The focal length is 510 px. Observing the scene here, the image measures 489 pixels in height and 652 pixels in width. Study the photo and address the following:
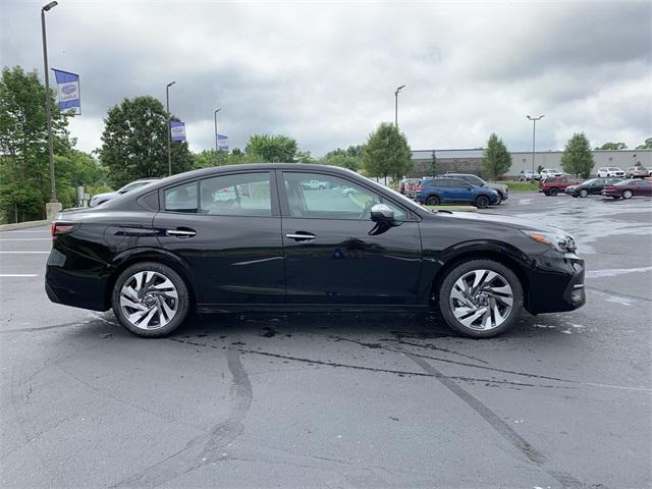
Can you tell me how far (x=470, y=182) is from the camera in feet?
96.9

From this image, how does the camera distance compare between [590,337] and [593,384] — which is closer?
[593,384]

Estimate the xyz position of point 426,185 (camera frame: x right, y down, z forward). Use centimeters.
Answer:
(571, -334, 2883)

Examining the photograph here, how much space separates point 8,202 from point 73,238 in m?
29.3

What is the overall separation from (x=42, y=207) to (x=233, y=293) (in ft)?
101

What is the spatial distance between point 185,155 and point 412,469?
55485mm

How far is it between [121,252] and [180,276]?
1.90 ft

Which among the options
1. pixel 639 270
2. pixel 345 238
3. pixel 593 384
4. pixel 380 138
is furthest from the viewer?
pixel 380 138

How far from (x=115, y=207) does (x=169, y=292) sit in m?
0.99

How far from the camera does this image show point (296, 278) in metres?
4.60

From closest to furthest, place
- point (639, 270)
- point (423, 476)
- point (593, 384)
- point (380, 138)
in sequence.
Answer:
point (423, 476), point (593, 384), point (639, 270), point (380, 138)

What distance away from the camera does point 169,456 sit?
2764 mm

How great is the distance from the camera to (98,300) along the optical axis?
4.74m

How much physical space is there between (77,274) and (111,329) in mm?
691

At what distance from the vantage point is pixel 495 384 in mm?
3682

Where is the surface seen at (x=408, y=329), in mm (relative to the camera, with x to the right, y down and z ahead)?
(806, 836, 4977)

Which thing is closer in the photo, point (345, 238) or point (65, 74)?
point (345, 238)

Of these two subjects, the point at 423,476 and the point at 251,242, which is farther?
the point at 251,242

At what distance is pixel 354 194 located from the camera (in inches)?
186

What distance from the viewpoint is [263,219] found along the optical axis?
466 cm

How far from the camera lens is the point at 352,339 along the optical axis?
467cm

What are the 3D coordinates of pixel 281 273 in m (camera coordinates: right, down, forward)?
(-0.40, 0.26, 4.60)

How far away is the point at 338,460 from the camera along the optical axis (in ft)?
8.93
